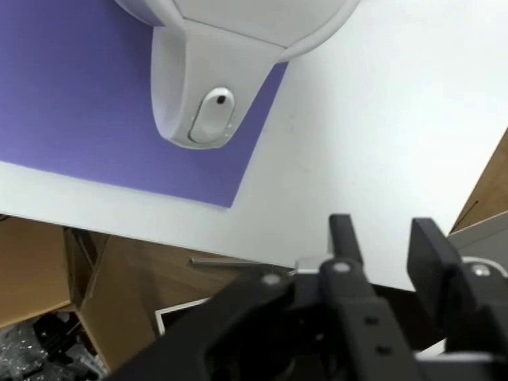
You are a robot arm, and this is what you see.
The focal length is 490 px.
Any idea how wide the oval white switch is?
~1.6 cm
What is the distance between the camera and the oval white switch?
~23.9 cm
